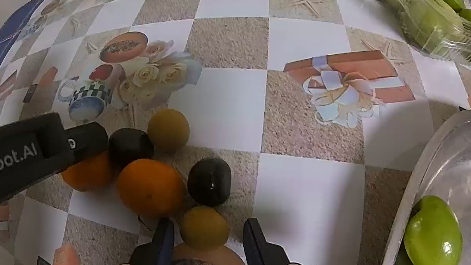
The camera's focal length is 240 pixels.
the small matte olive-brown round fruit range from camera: 0.11 meters.
